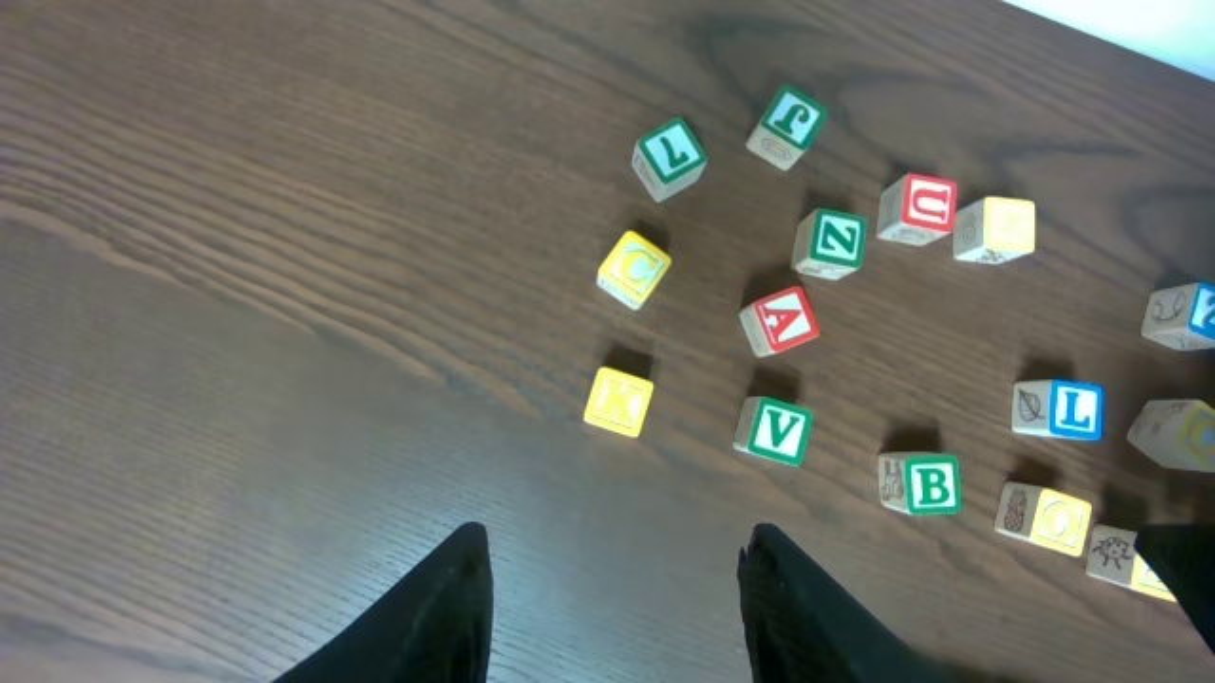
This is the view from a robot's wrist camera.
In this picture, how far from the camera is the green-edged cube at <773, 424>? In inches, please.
Roughly 12.8in

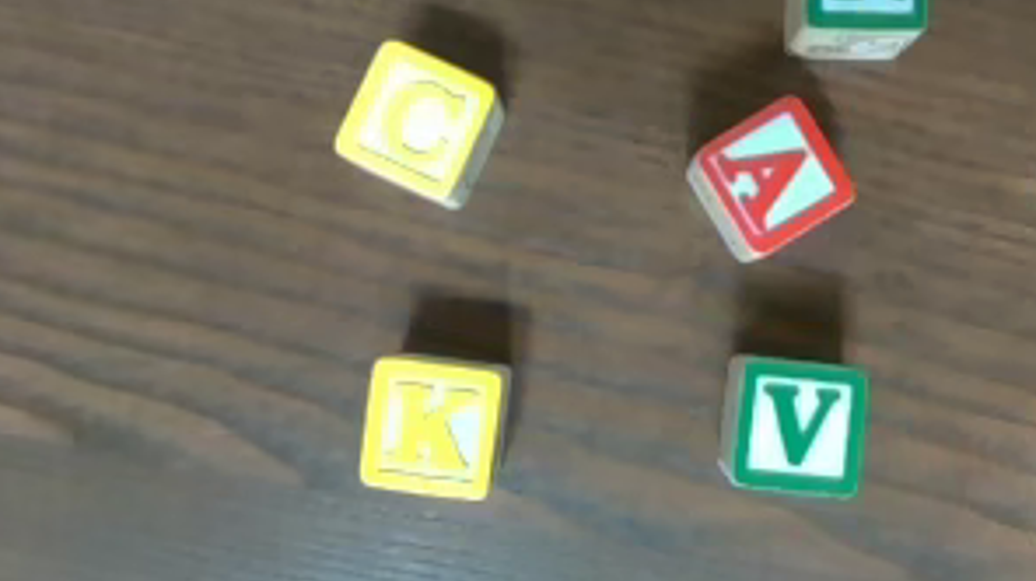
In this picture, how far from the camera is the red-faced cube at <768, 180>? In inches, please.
Roughly 10.6in

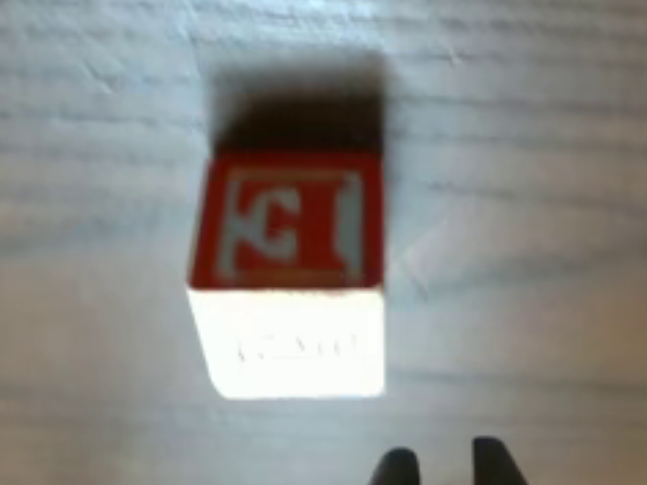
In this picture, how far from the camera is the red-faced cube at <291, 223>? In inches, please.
Roughly 5.6in

